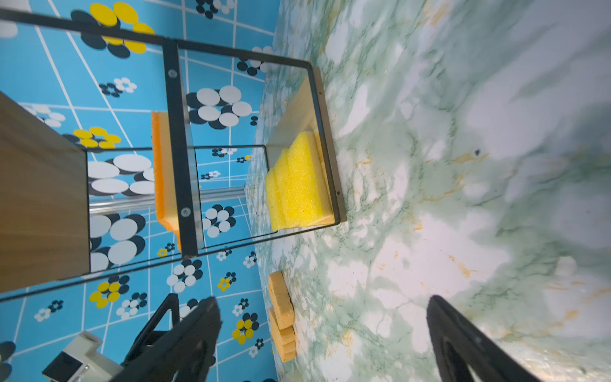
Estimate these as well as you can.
(1) What is the true length of the yellow sponge seen at <312, 203>, not its size in pixels? Report lengths in cm.
Solution: 11.7
